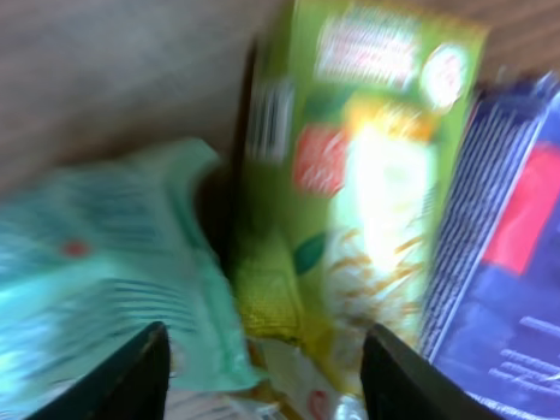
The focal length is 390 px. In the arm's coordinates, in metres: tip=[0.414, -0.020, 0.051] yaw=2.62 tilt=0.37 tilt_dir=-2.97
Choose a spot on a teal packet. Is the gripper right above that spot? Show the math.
Teal packet: pixel (82, 262)
Going straight down, the gripper lands at: (245, 309)
Offset right in the picture ~ -0.045 m
Offset up in the picture ~ 0.012 m
Picture right, in the arm's axes = (cos(yaw), sin(yaw)) = (cos(2.62), sin(2.62)) = (-0.867, 0.498)
Picture up, in the arm's axes = (-sin(yaw), cos(yaw)) = (-0.498, -0.867)
Move = offset right * picture right + offset up * picture up = -0.045 * (-0.867, 0.498) + 0.012 * (-0.498, -0.867) = (0.033, -0.033) m
New position = tip + move = (0.414, -0.020) + (0.033, -0.033) = (0.447, -0.053) m
Distance to move = sqrt(0.033**2 + (-0.033)**2) = 0.047 m
Lined up (within 0.02 m)? 0.047 >= 0.02, so no
